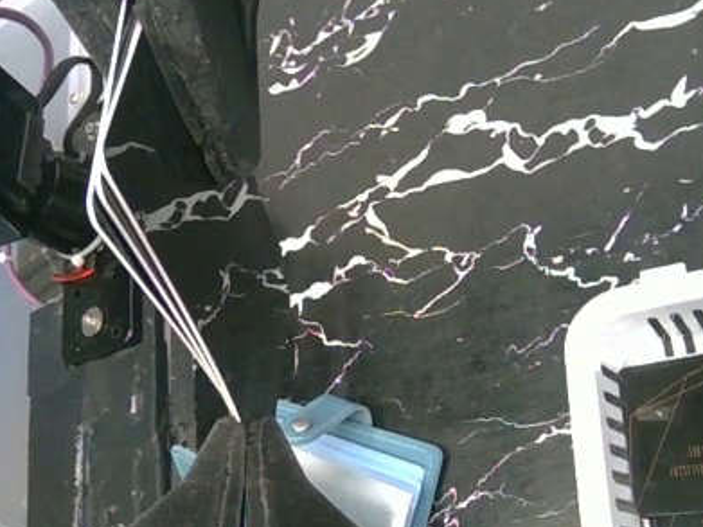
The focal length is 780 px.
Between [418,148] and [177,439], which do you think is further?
[177,439]

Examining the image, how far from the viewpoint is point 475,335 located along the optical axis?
35.7cm

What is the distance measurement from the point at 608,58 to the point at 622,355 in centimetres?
14.0

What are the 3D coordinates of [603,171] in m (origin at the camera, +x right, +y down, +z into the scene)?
(0.105, -0.038, 0.351)

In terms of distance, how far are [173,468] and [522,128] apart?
26.4 centimetres

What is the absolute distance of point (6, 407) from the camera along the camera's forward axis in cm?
53.2

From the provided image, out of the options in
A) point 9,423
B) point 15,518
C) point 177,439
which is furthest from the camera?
point 9,423

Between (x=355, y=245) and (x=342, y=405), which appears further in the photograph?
(x=355, y=245)

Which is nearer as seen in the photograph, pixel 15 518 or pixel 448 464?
pixel 448 464

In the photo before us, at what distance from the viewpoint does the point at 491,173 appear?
38.0 centimetres

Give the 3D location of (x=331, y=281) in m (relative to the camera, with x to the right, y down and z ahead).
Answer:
(-0.012, 0.010, 0.411)

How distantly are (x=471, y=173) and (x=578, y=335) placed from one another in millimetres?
119

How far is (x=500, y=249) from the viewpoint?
14.38 inches

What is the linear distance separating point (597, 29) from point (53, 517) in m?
0.41

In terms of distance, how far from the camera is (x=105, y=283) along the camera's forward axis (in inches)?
19.99

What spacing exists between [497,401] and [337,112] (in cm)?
19.1

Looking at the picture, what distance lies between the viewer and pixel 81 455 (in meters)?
0.47

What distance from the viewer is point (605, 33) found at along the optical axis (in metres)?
0.37

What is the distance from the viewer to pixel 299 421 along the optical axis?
0.34m

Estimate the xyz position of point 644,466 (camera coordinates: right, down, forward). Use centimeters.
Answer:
(10.5, 7.4, 29.0)

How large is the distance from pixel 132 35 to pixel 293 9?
1.300 ft

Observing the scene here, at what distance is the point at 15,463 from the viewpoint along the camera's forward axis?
0.51 metres

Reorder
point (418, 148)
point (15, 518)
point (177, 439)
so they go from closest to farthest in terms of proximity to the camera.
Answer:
point (418, 148), point (177, 439), point (15, 518)
